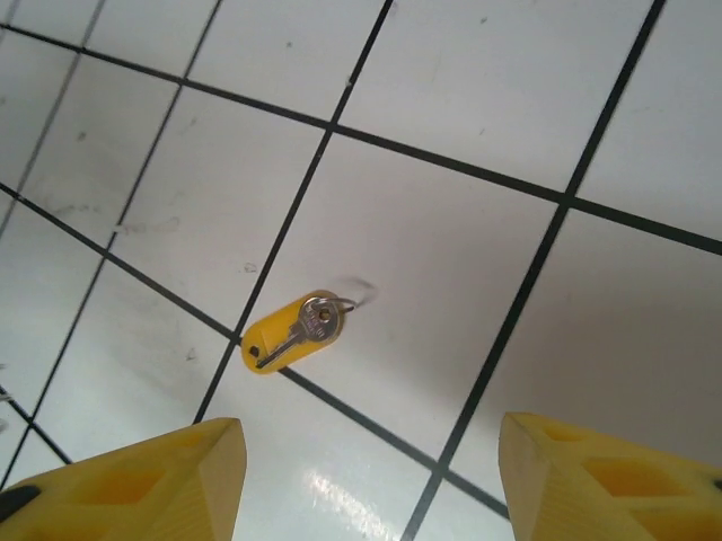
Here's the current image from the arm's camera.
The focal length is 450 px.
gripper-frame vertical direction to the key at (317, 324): Down
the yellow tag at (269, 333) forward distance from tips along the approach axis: 3.4 inches
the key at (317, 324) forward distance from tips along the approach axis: 3.2 inches
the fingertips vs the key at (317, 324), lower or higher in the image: Lower
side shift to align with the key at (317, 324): Left: 0.8 inches
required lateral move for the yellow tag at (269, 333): Left
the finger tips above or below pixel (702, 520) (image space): Above
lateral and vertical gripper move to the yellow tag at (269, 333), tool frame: Left: 1.6 inches / down: 1.2 inches
